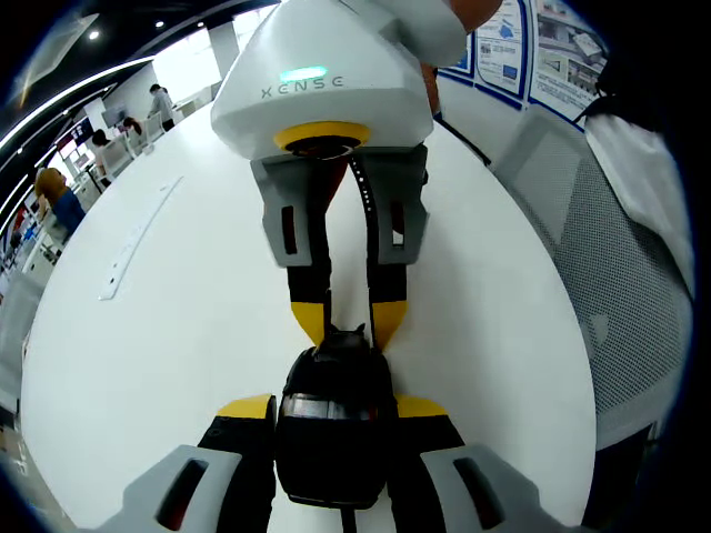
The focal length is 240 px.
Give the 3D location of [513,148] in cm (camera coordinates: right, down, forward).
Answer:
(28.5, -22.2, 26.4)

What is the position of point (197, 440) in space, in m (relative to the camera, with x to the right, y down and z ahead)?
(-0.116, 0.126, 0.130)

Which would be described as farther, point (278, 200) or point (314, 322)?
point (314, 322)

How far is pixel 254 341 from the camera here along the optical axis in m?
0.178

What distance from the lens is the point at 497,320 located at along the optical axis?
0.169 meters

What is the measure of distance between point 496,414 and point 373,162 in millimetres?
189

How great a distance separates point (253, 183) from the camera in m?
0.309

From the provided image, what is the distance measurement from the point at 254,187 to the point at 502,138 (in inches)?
87.21

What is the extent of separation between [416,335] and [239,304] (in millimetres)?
152

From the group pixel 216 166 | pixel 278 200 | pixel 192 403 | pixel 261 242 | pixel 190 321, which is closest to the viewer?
pixel 278 200

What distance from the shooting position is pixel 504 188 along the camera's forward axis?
0.928ft

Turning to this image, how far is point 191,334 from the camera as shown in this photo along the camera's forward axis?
0.183 meters

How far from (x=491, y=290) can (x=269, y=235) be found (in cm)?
19.1

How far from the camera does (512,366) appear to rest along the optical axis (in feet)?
0.478

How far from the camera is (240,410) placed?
8.1 cm

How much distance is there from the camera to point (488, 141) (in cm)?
164.6

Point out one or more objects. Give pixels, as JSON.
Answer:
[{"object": "grey mesh chair", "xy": [606, 278]}]

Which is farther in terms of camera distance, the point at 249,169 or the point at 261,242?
the point at 249,169
